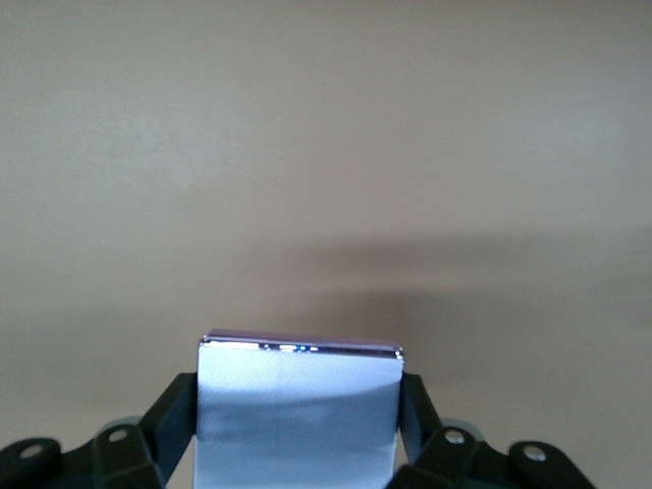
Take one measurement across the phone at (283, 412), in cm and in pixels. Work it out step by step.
Real size ≈ 7.1 cm
Edge pixels: (198, 409), (397, 416)
Size in pixels = √((397 - 198)² + (416 - 409)²) = 199 px
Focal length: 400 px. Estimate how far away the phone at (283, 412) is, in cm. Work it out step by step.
Depth = focal length · real size / size in pixels = 400 · 7.1 / 199 = 14.3 cm
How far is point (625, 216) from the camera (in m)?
0.374
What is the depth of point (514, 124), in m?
0.355
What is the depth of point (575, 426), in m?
0.399
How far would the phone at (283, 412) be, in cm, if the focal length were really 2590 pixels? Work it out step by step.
Depth = focal length · real size / size in pixels = 2590 · 7.1 / 199 = 92.4 cm
